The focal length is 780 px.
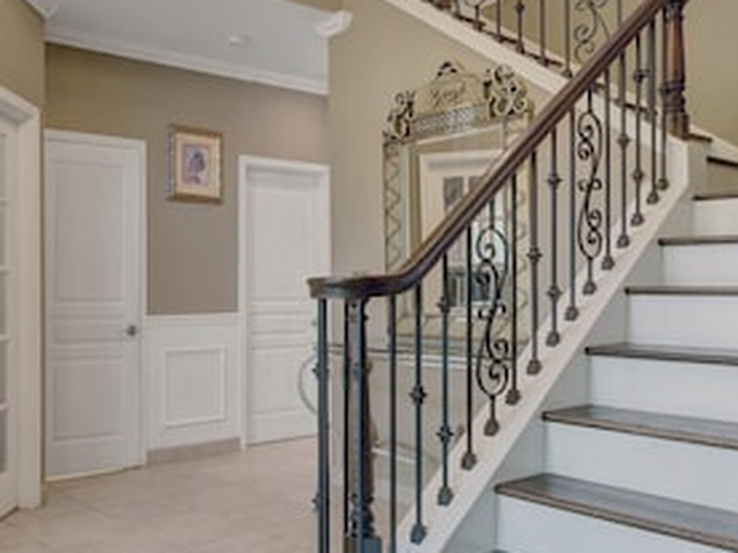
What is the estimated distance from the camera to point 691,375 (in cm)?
249

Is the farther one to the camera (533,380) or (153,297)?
(153,297)

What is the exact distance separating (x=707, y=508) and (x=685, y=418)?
0.34m

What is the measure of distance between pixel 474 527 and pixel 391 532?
0.75 feet

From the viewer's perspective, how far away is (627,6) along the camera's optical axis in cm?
440

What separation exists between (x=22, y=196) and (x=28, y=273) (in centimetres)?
41

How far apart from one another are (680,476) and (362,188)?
2669 millimetres

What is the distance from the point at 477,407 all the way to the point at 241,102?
10.1 feet

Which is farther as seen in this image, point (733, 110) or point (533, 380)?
point (733, 110)

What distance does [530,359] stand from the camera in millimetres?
2606

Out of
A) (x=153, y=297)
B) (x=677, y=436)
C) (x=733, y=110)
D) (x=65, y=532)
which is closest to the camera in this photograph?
(x=677, y=436)

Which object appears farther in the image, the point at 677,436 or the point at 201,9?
the point at 201,9

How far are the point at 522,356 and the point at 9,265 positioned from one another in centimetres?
259

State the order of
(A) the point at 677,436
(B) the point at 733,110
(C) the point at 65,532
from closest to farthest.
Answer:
(A) the point at 677,436 < (C) the point at 65,532 < (B) the point at 733,110

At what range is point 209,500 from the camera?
419cm

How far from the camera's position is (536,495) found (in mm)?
2253

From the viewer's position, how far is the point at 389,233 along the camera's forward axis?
4.43 meters

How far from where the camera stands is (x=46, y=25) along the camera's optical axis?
420cm

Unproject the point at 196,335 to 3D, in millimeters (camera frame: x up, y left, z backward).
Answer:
(-404, 1197, -5221)

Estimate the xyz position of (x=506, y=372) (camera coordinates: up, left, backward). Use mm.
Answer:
(-299, -399, -2564)

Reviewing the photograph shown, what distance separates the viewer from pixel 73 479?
4.46m

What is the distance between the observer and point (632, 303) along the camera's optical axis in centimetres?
285

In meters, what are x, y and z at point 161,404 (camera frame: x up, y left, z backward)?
(-0.85, 1.39, -5.02)
